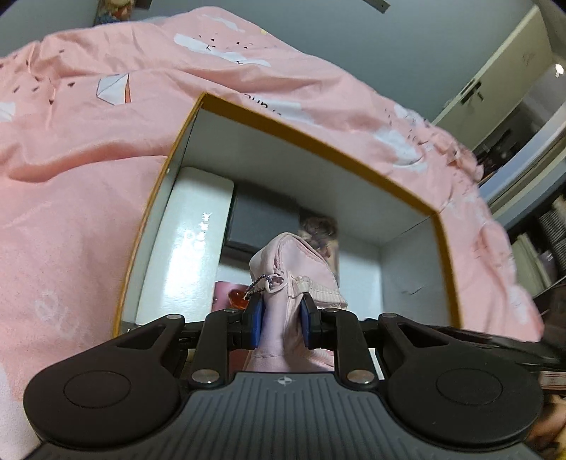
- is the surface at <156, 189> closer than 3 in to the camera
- no
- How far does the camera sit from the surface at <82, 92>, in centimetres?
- 21.4 cm
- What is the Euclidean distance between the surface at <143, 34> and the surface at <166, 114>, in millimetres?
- 252 mm
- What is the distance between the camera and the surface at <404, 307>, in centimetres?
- 29.1 cm
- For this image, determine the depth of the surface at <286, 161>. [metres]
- 0.233 m
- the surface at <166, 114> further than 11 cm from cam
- yes
